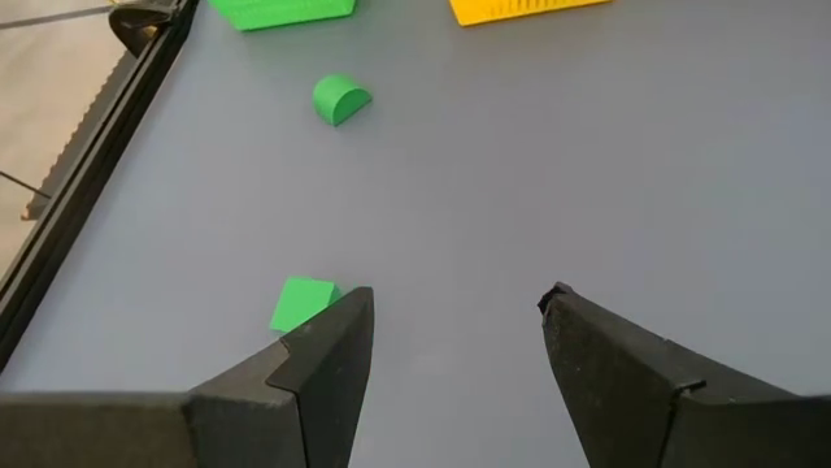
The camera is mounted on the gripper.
1. What is the two-direction offset between the gripper axis and the green half-round block at (339, 98), in cm?
The move is 7.0 cm left and 4.7 cm up.
2. how far r the fingers from the green cube at (303, 306)
Use cm.
Roughly 13.2 cm.
3. What forward advance puts the fingertips level with the green half-round block at (339, 98), in cm?
23.1 cm.
